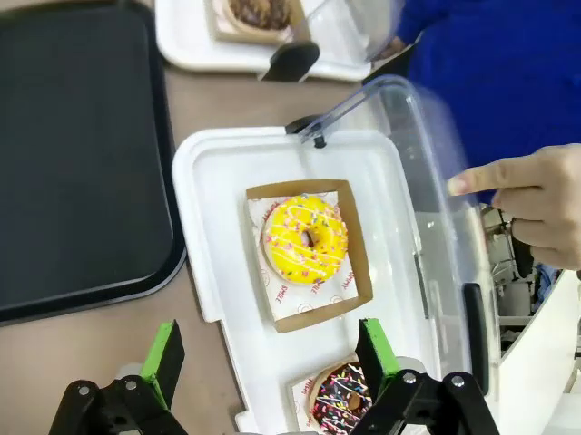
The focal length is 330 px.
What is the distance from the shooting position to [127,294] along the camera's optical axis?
10.39 inches

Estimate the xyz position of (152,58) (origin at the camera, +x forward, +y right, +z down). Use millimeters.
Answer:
(307, -153, -183)

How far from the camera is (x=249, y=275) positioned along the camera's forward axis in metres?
0.325

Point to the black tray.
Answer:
(83, 163)

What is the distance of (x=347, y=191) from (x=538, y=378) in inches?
36.68

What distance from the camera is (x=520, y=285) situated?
2.139 metres

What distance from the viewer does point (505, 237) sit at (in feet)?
7.384

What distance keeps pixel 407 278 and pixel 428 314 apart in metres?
0.062

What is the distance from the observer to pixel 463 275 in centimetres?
20.4

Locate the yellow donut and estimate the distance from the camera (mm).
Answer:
[306, 237], 342 mm

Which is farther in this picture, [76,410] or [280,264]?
[280,264]

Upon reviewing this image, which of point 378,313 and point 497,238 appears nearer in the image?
point 378,313

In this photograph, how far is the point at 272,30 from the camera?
0.364 metres

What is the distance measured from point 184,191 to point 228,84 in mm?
151

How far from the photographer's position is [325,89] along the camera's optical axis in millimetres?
428

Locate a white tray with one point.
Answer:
(204, 227)

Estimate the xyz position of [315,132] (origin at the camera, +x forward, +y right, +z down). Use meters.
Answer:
(0.331, 0.026, -0.095)

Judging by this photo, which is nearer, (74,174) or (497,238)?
(74,174)

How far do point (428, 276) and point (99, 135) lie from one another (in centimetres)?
43.8

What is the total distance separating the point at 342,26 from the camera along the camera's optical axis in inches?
17.92
